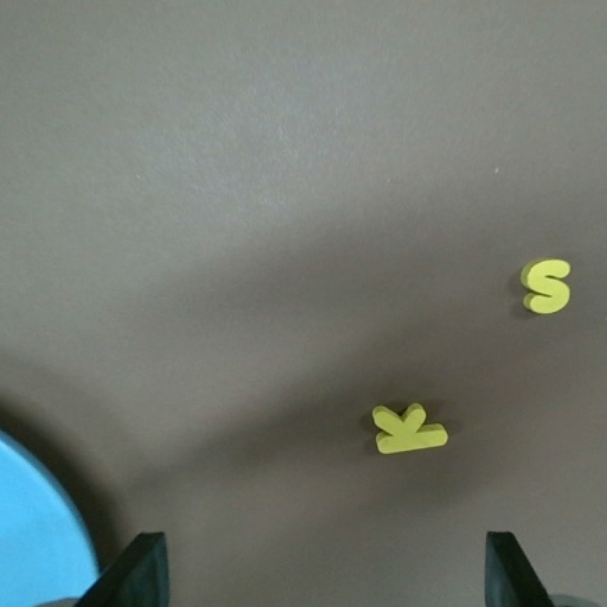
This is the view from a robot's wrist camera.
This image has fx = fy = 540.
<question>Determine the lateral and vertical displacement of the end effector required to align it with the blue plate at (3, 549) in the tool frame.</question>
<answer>15.5 centimeters left; 4.1 centimeters down</answer>
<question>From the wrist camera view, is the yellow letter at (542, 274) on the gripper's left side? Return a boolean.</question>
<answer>False</answer>
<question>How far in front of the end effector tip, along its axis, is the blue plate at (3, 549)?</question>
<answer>~7.9 centimeters</answer>
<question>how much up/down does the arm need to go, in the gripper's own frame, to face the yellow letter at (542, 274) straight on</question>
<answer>8.4 centimeters up</answer>
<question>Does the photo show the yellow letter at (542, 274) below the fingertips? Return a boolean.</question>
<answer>False</answer>
